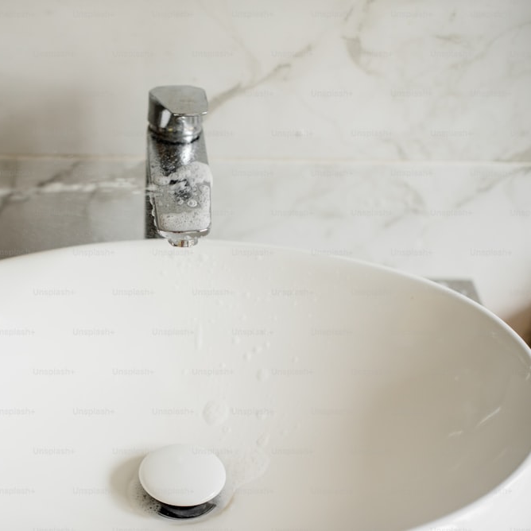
Can you tell how far the sink drain stopper at (183,480) is from the camera?
(A) 0.437 meters
(B) 0.874 meters
(B) 0.874 meters
Across, is the faucet lever handle at (177,112) bigger than 0.03 meters?
(A) No
(B) Yes
(B) Yes
How wide is the chrome faucet at (176,166), so I know how far to open the claw?
(A) 0.027 meters
(B) 0.008 meters
(C) 0.015 meters
(D) 0.049 meters
(D) 0.049 meters
Would a 0.2 meters slot accommodate the sink drain stopper at (183,480) widthwise?
(A) No
(B) Yes
(B) Yes
